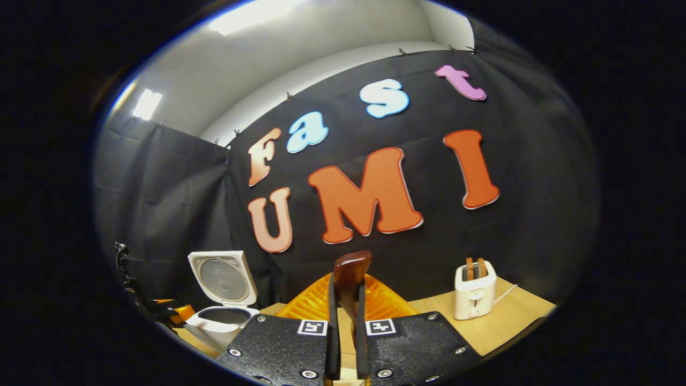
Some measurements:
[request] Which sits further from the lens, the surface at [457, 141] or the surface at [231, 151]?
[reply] the surface at [231, 151]
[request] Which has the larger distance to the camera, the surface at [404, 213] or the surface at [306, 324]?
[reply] the surface at [404, 213]
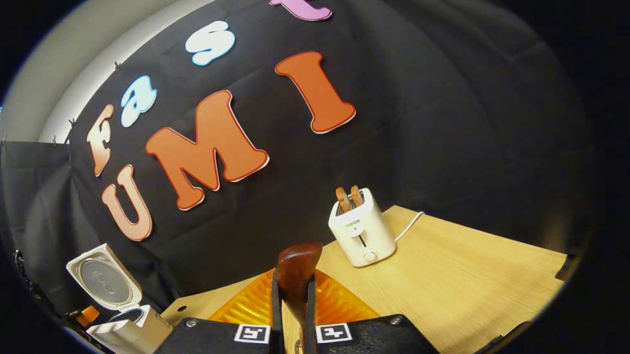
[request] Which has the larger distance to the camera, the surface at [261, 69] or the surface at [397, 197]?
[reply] the surface at [397, 197]
